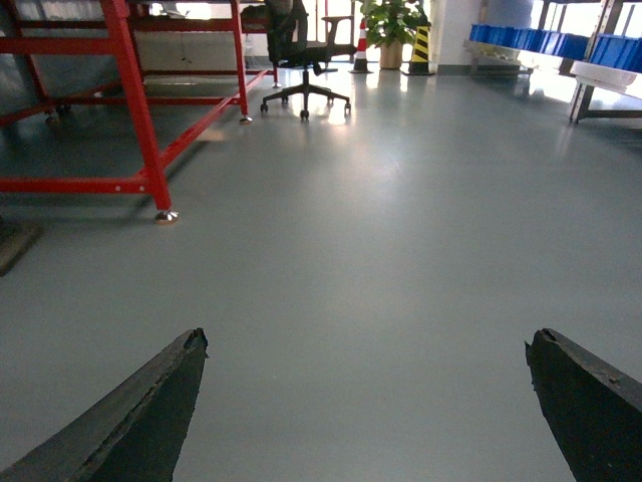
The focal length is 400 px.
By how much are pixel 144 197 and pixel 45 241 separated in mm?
401

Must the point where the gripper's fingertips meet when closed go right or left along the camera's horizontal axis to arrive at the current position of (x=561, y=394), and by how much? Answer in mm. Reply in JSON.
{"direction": "right", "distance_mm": 42}

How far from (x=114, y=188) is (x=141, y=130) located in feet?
0.809

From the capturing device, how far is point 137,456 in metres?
0.073

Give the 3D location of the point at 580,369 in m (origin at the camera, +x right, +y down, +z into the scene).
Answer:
(0.051, 0.024, 0.081)

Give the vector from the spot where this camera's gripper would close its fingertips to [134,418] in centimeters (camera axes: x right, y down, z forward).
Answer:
(-4.4, 0.8, -2.9)

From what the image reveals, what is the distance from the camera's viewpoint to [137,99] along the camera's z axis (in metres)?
1.199

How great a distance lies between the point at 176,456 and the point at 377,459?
689 millimetres

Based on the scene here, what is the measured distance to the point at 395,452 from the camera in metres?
0.699

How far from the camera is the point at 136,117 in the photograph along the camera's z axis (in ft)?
4.041

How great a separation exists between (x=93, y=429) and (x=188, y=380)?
0.081ft

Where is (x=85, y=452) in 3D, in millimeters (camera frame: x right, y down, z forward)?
(-38, 32, 63)

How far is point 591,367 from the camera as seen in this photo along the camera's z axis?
0.267 ft

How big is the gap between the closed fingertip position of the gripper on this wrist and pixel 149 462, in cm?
5.3

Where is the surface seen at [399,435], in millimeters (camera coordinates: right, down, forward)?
(131, 339, 725)

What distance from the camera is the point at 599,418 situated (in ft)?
0.252

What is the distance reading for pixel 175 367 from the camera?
8.4cm

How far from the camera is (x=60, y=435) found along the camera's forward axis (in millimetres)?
67

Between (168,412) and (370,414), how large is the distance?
747 mm

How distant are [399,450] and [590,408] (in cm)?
70.5

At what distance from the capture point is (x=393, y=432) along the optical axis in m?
0.731
